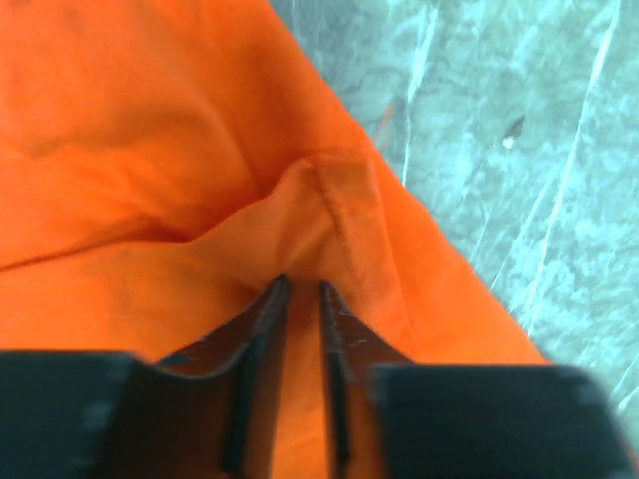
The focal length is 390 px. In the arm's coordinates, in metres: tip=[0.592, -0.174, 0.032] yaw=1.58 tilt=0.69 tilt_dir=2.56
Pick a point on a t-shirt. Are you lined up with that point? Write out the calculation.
T-shirt: at (150, 150)
Where the gripper would land if it went straight down: (302, 288)
Error right in the image ≈ -0.048 m
Error up in the image ≈ 0.052 m
Image right, in the arm's axes = (cos(yaw), sin(yaw)) = (cos(1.58), sin(1.58)) = (-0.009, 1.000)
Image up, in the arm's axes = (-sin(yaw), cos(yaw)) = (-1.000, -0.009)
Move = error right × image right + error up × image up = -0.048 × (-0.009, 1.000) + 0.052 × (-1.000, -0.009) = (-0.052, -0.048) m
Goal = tip + move = (0.592, -0.174) + (-0.052, -0.048) = (0.540, -0.222) m
Distance to move = √((-0.052)² + (-0.048)²) = 0.071 m
Lined up (within 0.02 m)? 0.071 ≥ 0.02, so no
